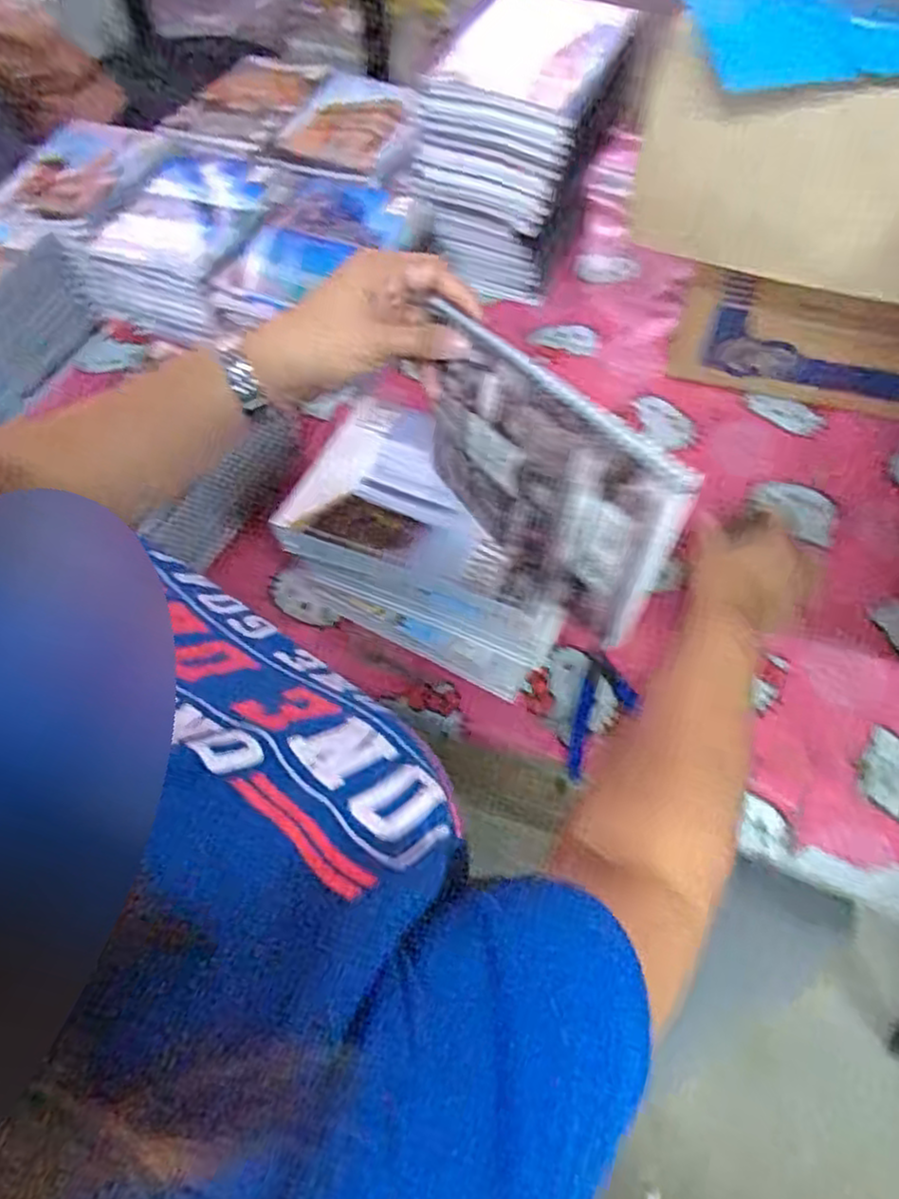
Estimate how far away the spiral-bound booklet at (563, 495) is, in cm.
46.2
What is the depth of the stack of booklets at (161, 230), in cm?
87.4
